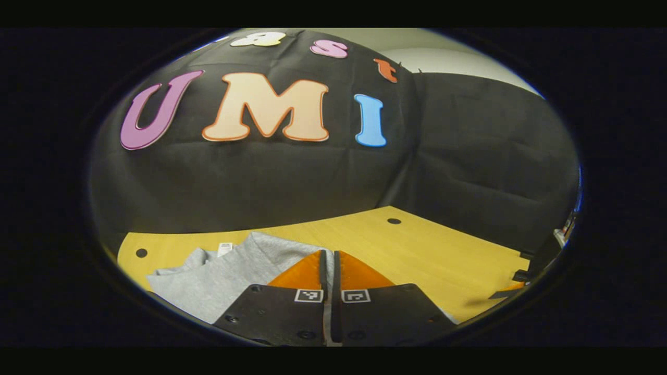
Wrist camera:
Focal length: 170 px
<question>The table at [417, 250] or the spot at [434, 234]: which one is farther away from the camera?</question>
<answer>the spot at [434, 234]</answer>
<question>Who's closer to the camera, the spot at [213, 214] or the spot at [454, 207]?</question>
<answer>the spot at [213, 214]</answer>
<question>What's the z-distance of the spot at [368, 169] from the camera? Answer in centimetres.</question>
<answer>66.2 centimeters</answer>
